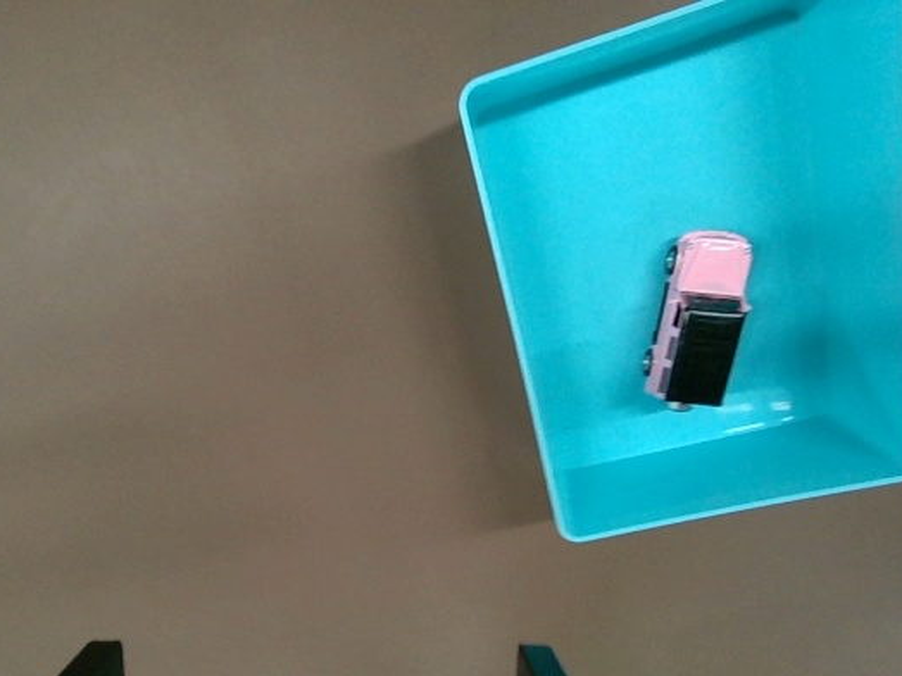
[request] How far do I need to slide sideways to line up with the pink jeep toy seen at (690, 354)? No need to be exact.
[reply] Right: 23 centimeters
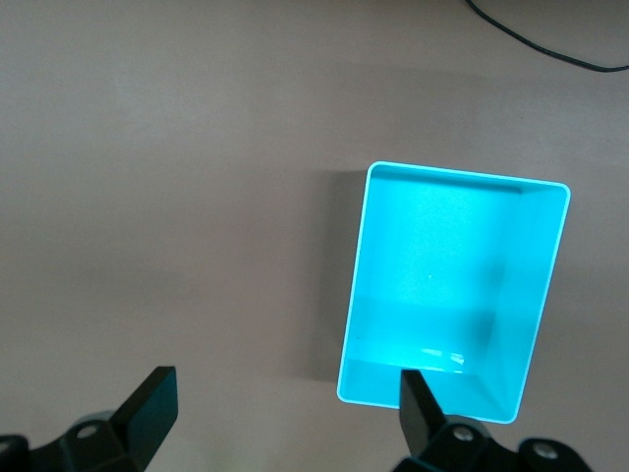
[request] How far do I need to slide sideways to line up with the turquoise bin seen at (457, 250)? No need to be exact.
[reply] Right: 21 centimeters
